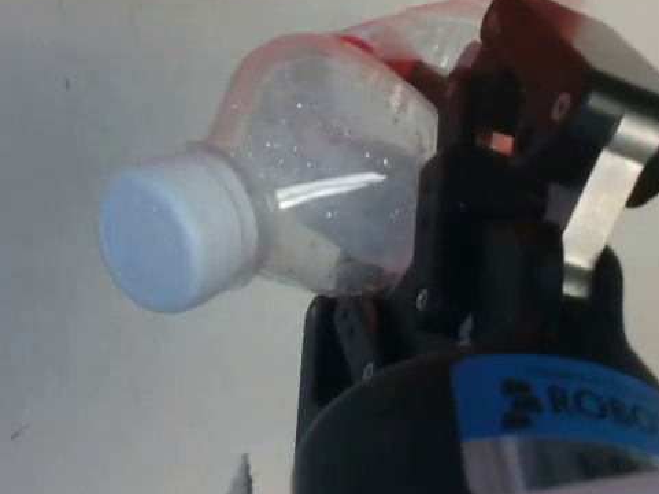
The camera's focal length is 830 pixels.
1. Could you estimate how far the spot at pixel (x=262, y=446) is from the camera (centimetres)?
roughly 60.2 cm
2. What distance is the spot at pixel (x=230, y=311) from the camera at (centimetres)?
roughly 52.4 cm
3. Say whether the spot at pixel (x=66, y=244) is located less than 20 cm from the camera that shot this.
no
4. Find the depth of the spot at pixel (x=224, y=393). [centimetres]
roughly 56.3 cm
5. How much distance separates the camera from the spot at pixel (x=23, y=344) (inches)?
roughly 19.8 in
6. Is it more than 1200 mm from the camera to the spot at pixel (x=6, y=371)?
no
